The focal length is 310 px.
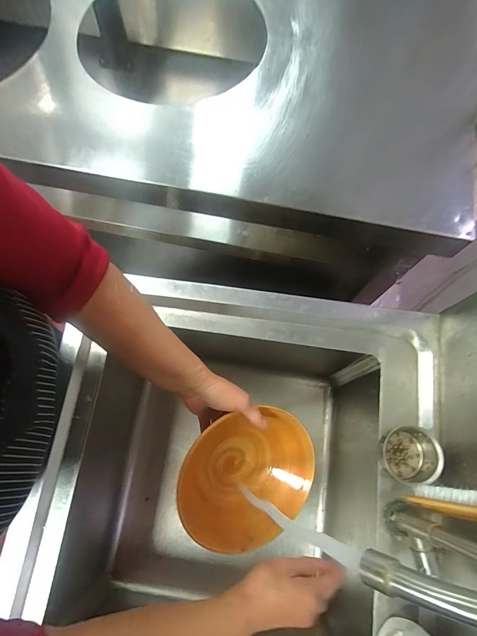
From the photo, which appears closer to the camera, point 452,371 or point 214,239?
point 452,371

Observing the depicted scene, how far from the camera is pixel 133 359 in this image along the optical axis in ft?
1.186

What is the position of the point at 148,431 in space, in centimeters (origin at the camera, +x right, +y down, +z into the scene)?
(-18.4, 23.9, 61.1)

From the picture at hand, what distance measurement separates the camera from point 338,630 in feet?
1.583

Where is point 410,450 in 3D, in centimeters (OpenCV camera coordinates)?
(23.6, 18.8, 41.6)

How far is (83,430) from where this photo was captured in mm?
417

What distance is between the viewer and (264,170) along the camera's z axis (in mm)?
538

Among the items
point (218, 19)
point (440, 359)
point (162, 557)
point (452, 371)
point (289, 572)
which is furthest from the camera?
point (218, 19)

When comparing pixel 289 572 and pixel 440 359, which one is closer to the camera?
pixel 289 572

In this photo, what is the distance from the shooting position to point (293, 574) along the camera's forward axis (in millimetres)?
306

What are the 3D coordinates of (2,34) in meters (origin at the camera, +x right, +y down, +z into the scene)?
(-0.619, -0.719, 0.915)

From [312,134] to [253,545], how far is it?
2.107 ft

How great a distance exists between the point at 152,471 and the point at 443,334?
559 mm

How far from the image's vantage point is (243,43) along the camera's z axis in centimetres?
78.0

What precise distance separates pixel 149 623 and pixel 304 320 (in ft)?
1.314

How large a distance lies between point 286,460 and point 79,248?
389 millimetres

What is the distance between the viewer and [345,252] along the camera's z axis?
693mm

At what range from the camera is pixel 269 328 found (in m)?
0.475

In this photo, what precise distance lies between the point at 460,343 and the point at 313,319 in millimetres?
191

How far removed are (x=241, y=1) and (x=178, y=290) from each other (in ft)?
2.001

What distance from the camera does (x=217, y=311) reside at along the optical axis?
0.484 meters

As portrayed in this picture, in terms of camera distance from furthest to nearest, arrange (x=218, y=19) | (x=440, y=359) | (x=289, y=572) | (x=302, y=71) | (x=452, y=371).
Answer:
(x=218, y=19) → (x=302, y=71) → (x=440, y=359) → (x=452, y=371) → (x=289, y=572)

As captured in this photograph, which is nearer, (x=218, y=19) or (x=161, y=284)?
(x=161, y=284)
